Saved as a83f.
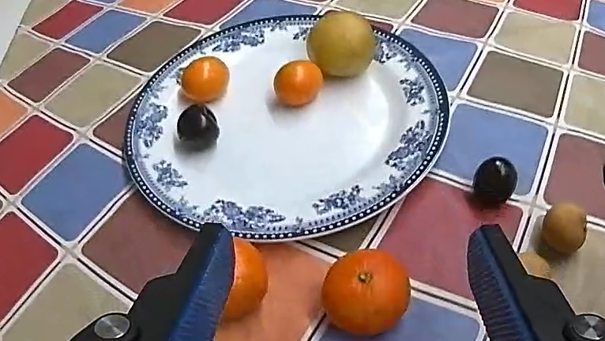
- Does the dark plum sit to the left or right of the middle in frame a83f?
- Left.
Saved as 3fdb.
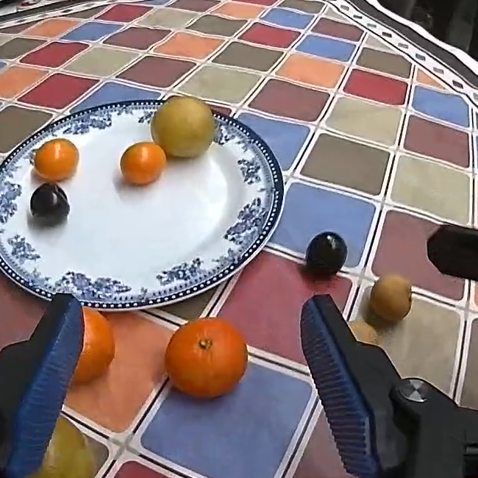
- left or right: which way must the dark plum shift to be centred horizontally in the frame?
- Right.
